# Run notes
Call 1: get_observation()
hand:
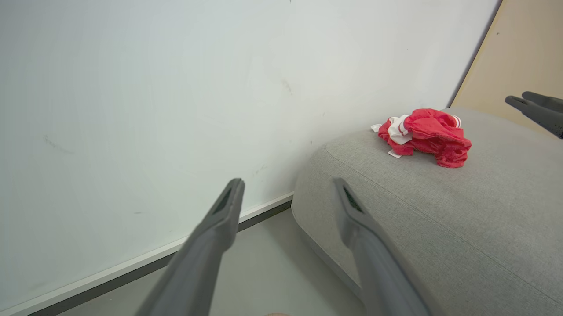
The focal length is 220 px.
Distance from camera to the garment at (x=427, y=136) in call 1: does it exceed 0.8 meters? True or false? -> false
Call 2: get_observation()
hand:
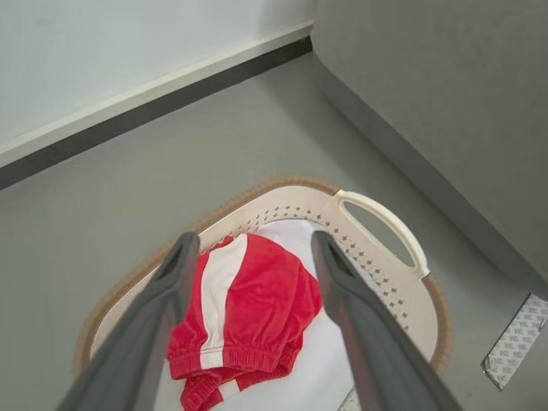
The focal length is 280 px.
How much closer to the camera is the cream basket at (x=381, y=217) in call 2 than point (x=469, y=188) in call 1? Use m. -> 0.104 meters
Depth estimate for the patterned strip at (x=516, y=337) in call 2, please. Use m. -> 0.409 meters
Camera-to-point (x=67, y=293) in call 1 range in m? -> 0.411 meters
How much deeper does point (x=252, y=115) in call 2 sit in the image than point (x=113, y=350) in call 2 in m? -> 0.478 meters
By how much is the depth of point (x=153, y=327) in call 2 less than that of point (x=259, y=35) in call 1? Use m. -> 0.348 meters
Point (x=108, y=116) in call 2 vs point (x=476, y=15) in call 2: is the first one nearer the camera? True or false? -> false
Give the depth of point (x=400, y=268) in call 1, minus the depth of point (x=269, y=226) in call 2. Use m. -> -0.289 meters
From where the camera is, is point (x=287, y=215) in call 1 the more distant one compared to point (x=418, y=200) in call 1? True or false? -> true
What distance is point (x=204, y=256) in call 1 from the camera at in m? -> 0.067 meters
